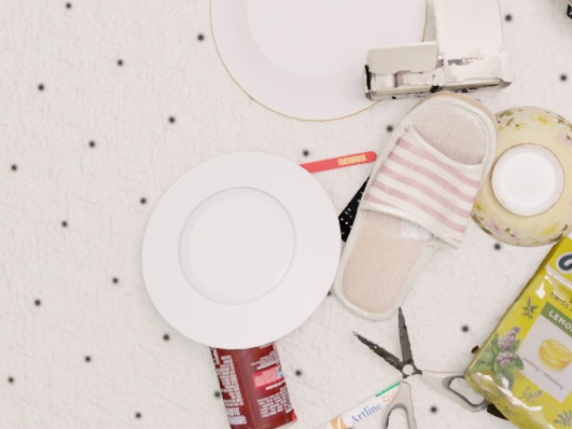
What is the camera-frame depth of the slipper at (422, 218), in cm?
97.7
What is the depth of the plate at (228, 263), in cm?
100.7
